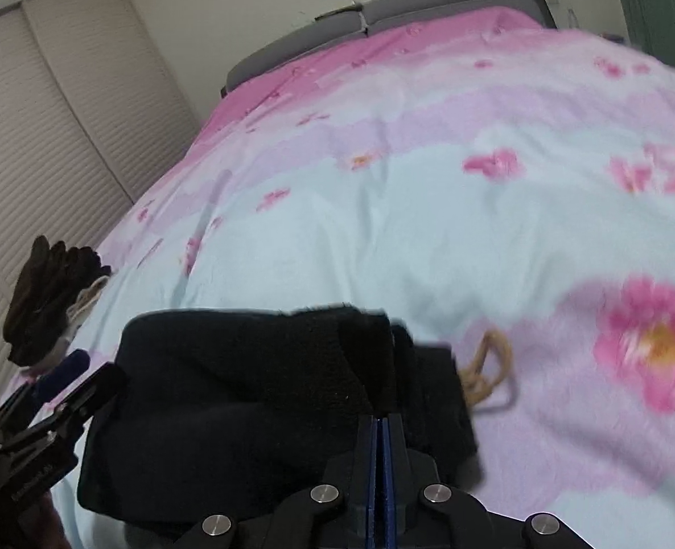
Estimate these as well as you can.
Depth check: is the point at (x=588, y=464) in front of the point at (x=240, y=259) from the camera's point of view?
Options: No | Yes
Yes
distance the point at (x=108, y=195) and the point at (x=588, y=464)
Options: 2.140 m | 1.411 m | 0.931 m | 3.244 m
2.140 m
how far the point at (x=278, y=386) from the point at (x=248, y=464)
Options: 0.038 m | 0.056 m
0.038 m
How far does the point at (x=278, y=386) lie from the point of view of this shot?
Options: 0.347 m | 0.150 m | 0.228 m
0.150 m
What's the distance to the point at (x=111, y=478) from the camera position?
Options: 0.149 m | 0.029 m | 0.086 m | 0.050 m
0.149 m
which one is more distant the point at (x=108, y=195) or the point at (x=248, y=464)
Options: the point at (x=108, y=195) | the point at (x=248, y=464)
the point at (x=108, y=195)
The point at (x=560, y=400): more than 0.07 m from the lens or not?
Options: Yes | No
Yes
